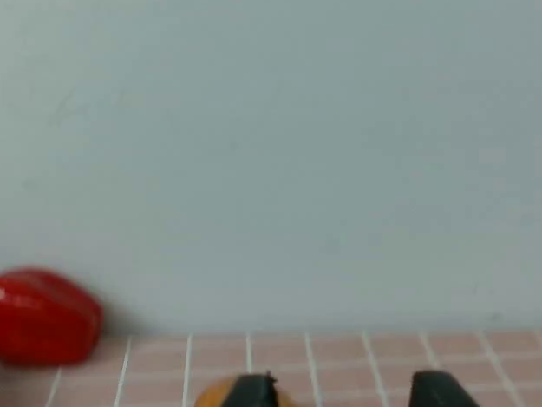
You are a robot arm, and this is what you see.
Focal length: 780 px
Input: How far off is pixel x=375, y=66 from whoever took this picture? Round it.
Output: 58 centimeters
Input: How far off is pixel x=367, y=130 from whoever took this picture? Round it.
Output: 60 centimeters
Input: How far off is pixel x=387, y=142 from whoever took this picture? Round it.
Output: 60 centimeters
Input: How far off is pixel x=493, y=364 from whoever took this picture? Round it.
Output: 60 centimeters
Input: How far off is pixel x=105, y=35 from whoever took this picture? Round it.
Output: 57 centimeters
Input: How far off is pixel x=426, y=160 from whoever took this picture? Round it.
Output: 61 centimeters
